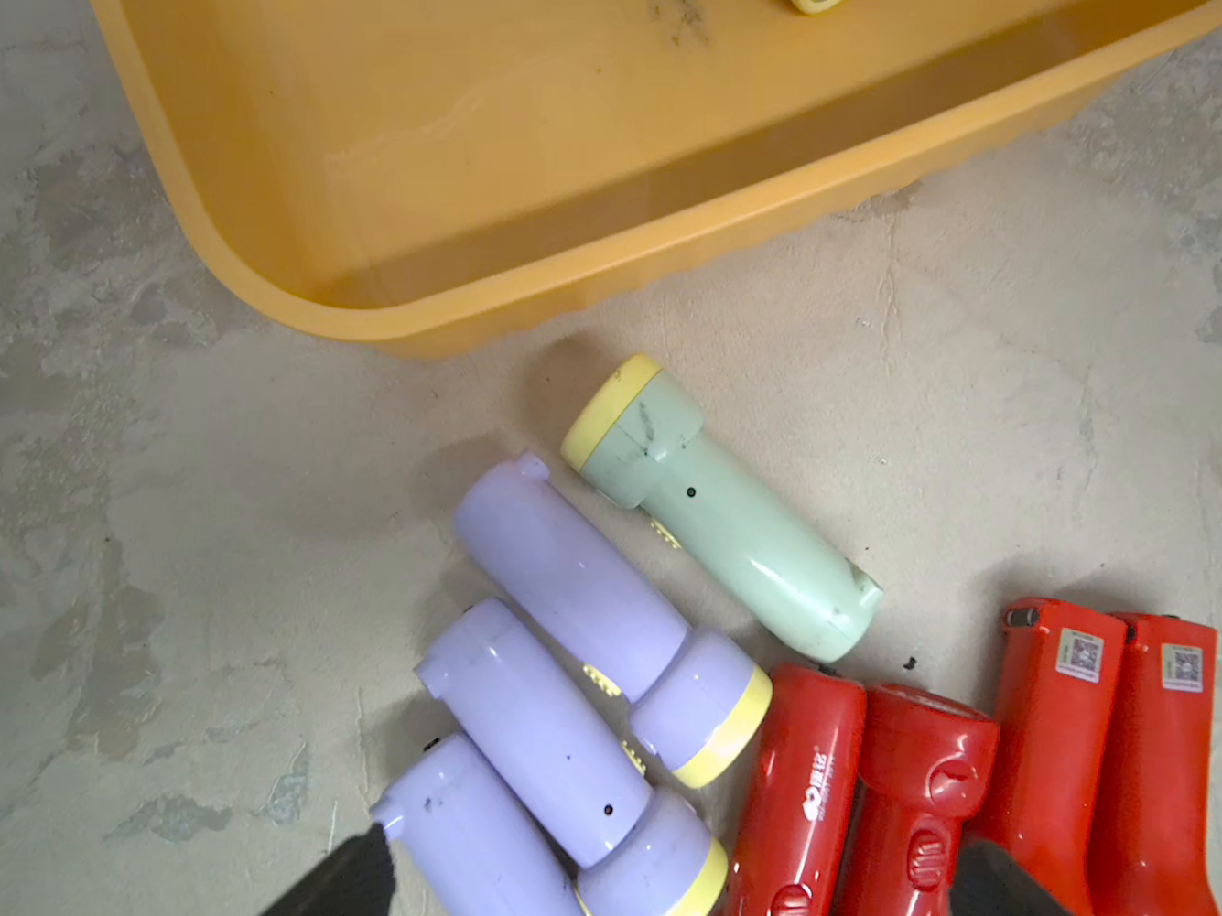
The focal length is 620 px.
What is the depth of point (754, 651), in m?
0.238
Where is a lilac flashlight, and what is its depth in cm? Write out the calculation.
Position in the image: (689, 679)
Edge pixels: (476, 482), (742, 748)
Span in the image = sqrt((742 - 476)^2 + (748 - 482)^2) = 376 px
Physical span: about 11.9 cm
Distance = focal length * physical span / span in the image = 620 * 11.9 / 376 = 19.6 cm
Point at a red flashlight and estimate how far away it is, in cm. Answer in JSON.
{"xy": [927, 737], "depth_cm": 20.2}
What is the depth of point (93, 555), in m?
0.222
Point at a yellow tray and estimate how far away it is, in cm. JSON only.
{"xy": [433, 168], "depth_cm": 23.5}
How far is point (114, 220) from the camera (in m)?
0.229
